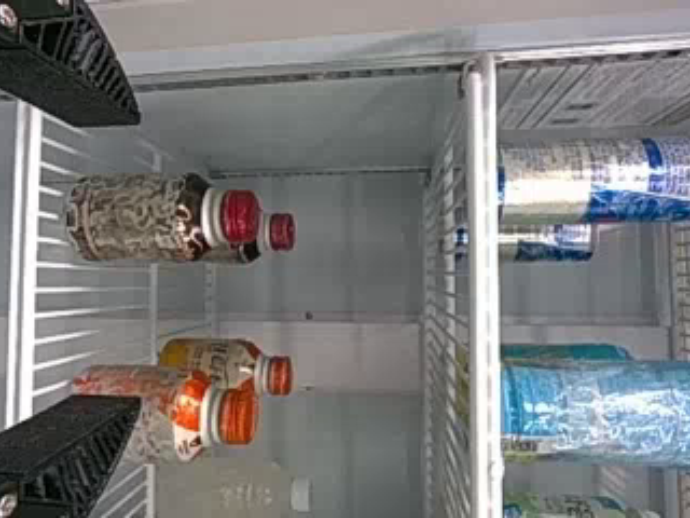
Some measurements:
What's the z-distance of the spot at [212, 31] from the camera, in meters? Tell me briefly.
The camera sees the spot at [212, 31] at a depth of 0.257 meters.
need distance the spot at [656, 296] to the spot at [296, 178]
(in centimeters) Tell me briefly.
The estimated distance from the spot at [296, 178] to the spot at [656, 296] is 46.3 centimeters.
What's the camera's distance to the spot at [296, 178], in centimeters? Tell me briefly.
Measured from the camera, the spot at [296, 178] is 61.1 centimeters away.
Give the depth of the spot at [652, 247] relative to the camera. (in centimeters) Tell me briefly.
The distance from the camera to the spot at [652, 247] is 58.8 centimeters.
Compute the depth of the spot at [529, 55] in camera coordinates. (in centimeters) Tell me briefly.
The spot at [529, 55] has a depth from the camera of 28.9 centimeters.
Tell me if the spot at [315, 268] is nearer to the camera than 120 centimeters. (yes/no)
Yes.
